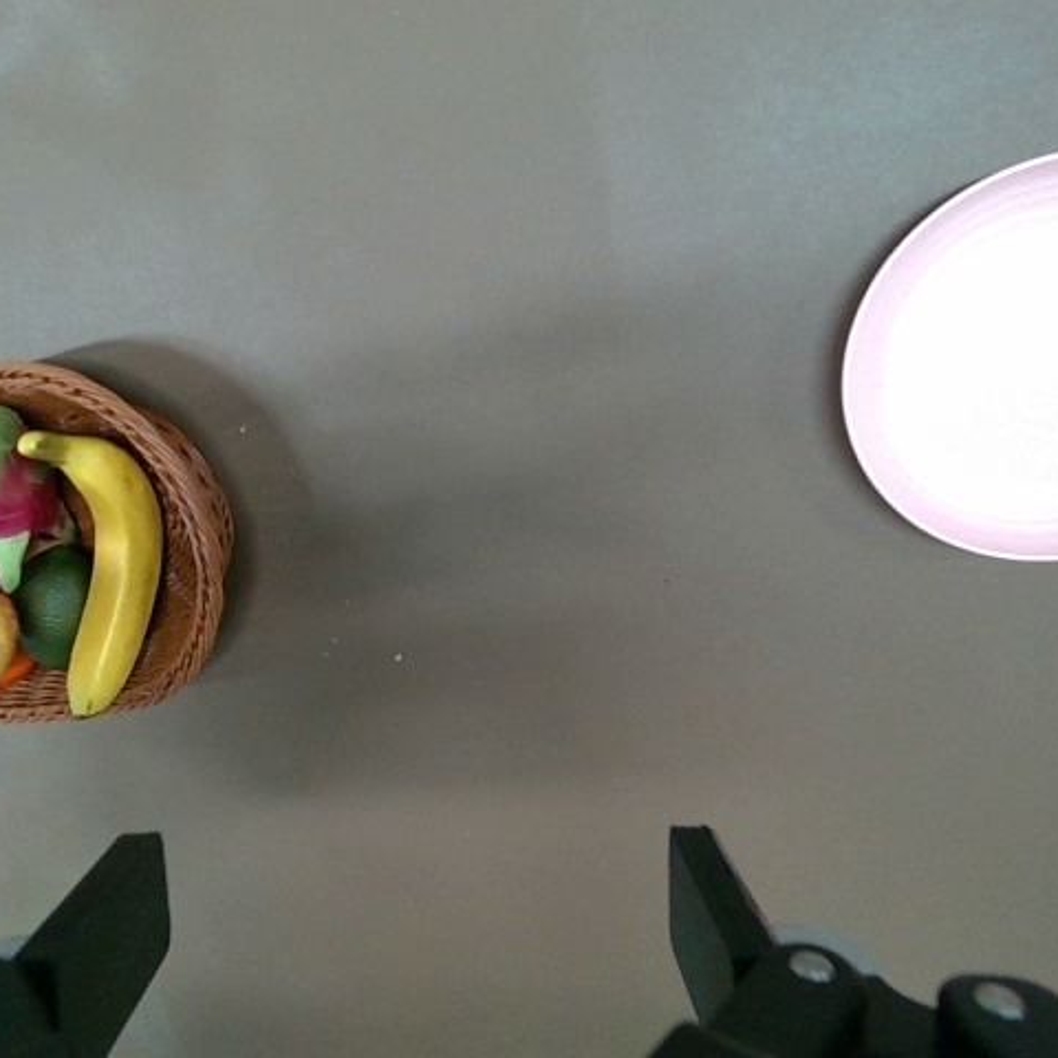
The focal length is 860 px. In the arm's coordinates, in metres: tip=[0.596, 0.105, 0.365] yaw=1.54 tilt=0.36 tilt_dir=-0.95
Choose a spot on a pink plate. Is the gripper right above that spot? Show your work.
Pink plate: at (1030, 355)
Spot straight below the gripper: (630, 437)
Gap right in the image ≈ 0.196 m
Gap up in the image ≈ 0.053 m
Image right, in the arm's axes = (cos(yaw), sin(yaw)) = (cos(1.54), sin(1.54)) = (0.031, 1.000)
Image up, in the arm's axes = (-sin(yaw), cos(yaw)) = (-1.000, 0.031)
Move = gap right × image right + gap up × image up = 0.196 × (0.031, 1.000) + 0.053 × (-1.000, 0.031) = (-0.047, 0.198) m
Goal = tip + move = (0.596, 0.105) + (-0.047, 0.198) = (0.549, 0.303) m
Length of the move = √((-0.047)² + 0.198²) = 0.204 m
Lined up (within 0.02 m)? 0.204 ≥ 0.02, so no
